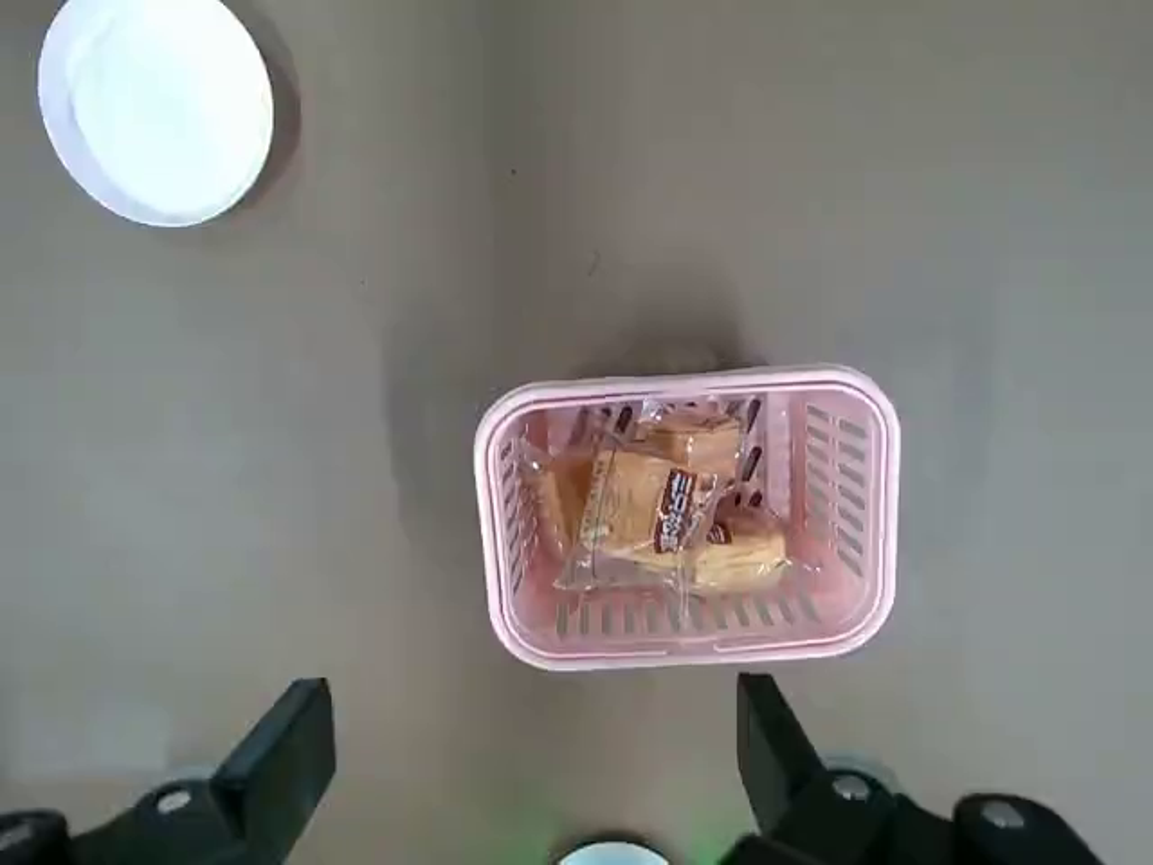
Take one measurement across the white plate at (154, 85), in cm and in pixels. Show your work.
Actual size ≈ 18.6 cm
Edge pixels: (42, 113), (272, 113)
Size in the image = 272 - 42 = 230 px
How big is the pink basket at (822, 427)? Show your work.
Actual size ≈ 26.5 cm
Edge pixels: (483, 533), (896, 506)
Size in the image = √((896 - 483)² + (533 - 506)²) = 414 px
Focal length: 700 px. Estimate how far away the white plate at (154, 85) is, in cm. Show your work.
Depth = focal length × actual size / size in the image = 700 × 18.6 / 230 = 56.6 cm
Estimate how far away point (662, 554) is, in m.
0.490
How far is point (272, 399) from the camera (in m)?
0.606
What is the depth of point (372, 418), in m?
0.607
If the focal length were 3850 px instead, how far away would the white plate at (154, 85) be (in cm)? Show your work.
Depth = focal length × actual size / size in the image = 3850 × 18.6 / 230 = 311.3 cm
